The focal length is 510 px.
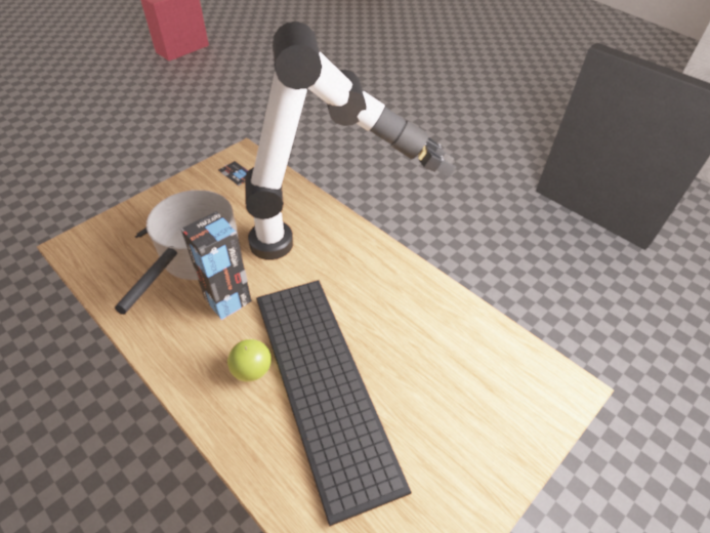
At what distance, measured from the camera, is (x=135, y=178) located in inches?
92.55

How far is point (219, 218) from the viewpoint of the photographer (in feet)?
2.826

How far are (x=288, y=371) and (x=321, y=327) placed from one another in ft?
0.348

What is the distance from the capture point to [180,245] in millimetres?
1079

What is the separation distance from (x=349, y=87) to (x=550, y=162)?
1.543 m

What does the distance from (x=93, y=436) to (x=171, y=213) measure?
2.946 feet

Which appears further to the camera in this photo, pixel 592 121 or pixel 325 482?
pixel 592 121

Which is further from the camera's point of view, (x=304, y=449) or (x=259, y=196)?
(x=259, y=196)

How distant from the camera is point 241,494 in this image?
29.68 inches

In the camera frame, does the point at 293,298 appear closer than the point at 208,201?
Yes

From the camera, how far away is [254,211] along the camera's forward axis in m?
0.959

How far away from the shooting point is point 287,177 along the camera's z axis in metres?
1.238

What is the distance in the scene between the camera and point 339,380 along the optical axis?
0.862m

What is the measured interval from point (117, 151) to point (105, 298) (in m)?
1.768

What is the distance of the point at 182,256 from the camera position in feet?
3.173

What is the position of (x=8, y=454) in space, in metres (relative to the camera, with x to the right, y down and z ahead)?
(-1.045, 0.567, 1.502)

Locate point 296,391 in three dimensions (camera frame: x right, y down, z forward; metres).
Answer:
(-0.098, 0.209, 0.848)
